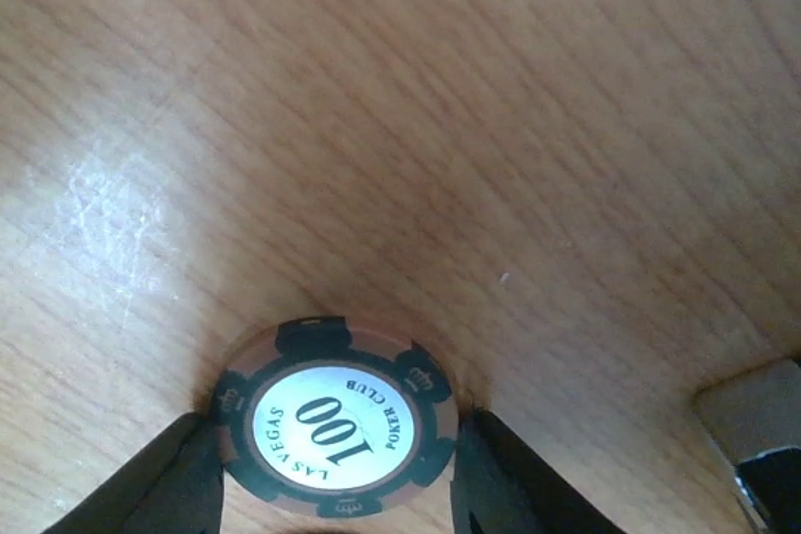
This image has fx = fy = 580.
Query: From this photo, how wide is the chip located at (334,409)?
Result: about 4 centimetres
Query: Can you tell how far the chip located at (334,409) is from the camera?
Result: about 9 centimetres
